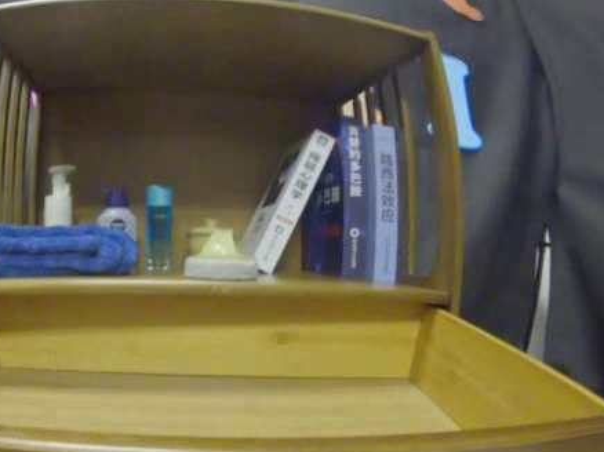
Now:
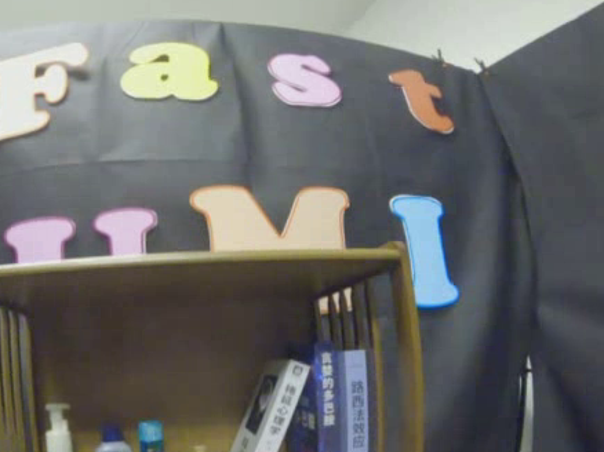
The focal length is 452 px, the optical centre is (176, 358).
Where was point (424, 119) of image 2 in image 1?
[454, 4]
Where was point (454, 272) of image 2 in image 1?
[478, 124]
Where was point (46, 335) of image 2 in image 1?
[56, 117]
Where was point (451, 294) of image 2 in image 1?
[476, 141]
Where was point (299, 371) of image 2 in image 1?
[324, 141]
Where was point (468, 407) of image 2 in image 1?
[487, 257]
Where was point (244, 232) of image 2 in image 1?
hidden
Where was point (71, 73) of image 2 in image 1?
out of view
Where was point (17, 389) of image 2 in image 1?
[19, 155]
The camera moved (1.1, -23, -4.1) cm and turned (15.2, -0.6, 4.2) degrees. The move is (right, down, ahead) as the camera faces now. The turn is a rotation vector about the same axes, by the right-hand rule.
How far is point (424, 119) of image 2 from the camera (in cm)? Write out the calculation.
Same point in image 1: (454, 4)
Lens distortion: too large to triangulate
Depth by eye ≈ 100.3 cm
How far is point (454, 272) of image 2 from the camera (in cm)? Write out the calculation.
Same point in image 1: (478, 124)
Lens distortion: too large to triangulate
Depth by eye ≈ 94.2 cm
